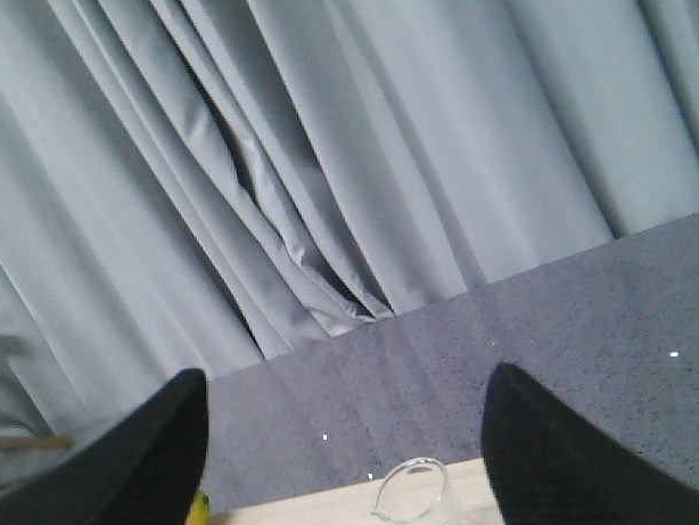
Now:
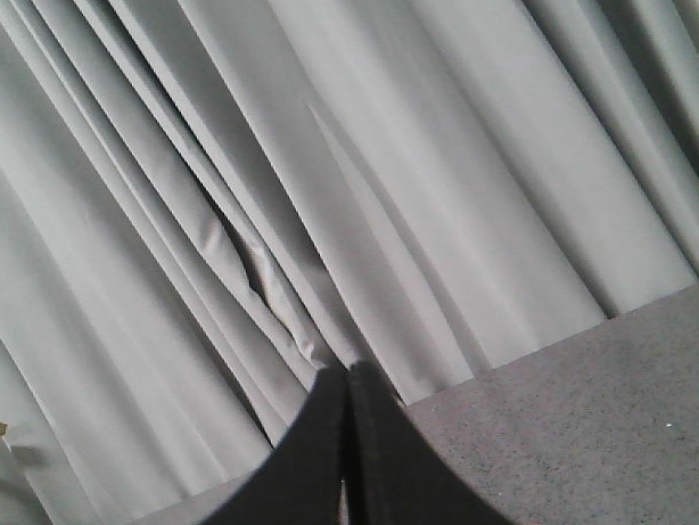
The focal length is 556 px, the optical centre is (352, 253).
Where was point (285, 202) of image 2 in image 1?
[278, 92]
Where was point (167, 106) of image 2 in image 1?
out of view
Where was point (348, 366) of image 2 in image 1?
[338, 271]
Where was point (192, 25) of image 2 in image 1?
out of view
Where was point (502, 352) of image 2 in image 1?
[500, 266]
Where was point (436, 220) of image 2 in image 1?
[443, 122]
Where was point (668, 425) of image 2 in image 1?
[674, 354]
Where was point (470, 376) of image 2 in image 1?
[464, 289]
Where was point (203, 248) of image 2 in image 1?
[188, 137]
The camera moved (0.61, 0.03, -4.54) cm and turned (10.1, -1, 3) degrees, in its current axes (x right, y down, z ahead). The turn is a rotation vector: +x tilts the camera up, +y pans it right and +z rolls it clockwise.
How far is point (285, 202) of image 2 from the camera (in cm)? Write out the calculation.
Match in image 1: (278, 92)
Lens distortion: small
With the camera's turn undone = (278, 92) rotated by (-10.1, 1, -3) degrees = (285, 198)
Disparity in y = 198 - 202 = -4 px, too small to triangulate
Depth by eye ~ 76.5 cm
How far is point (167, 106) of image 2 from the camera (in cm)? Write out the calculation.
Match in image 1: out of view, so can't triangulate
Depth by eye ~ 75.0 cm
